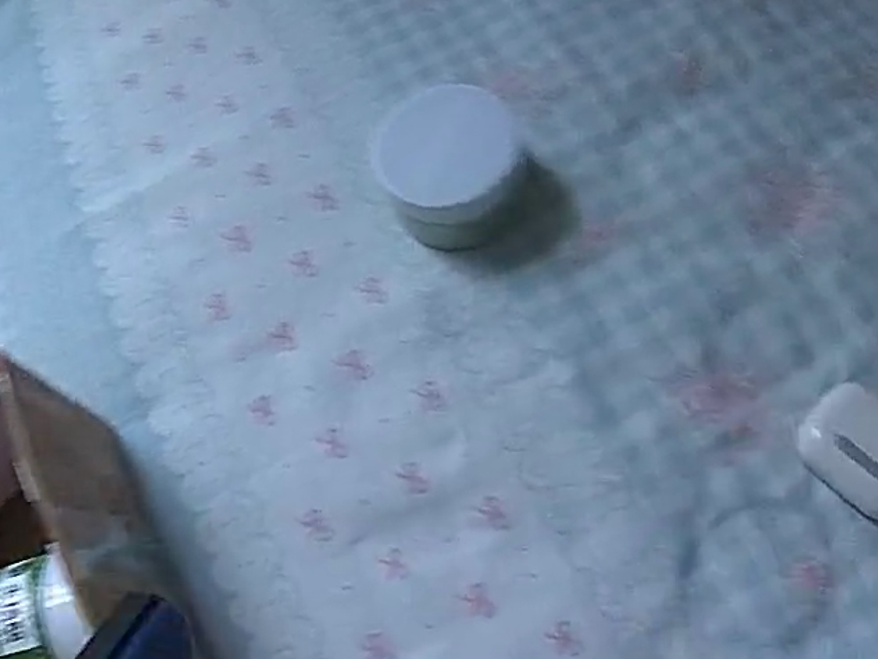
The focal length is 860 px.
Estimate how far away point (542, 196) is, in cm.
40.9
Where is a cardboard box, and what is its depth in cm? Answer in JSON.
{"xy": [71, 456], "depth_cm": 31.5}
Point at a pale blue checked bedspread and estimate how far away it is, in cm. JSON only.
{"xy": [682, 317], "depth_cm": 38.1}
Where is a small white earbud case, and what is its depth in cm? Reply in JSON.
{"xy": [870, 449], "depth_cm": 33.6}
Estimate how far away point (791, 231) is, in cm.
39.0
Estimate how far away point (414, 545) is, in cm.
35.5
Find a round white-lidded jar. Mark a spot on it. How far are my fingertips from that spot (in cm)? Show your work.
Where the fingertips would meet: pixel (551, 600), depth ≈ 12.9 cm
Round white-lidded jar: pixel (453, 164), depth ≈ 37.6 cm
Forward = object depth − fingertip depth = 37.6 − 12.9 = 24.7 cm
Right of the fingertips ≈ -4.2 cm
Down from the fingertips ≈ -12.6 cm
Distance = √(forward² + right² + down²) = √(24.7² + (-4.2)² + (-12.6)²) = 28.0 cm
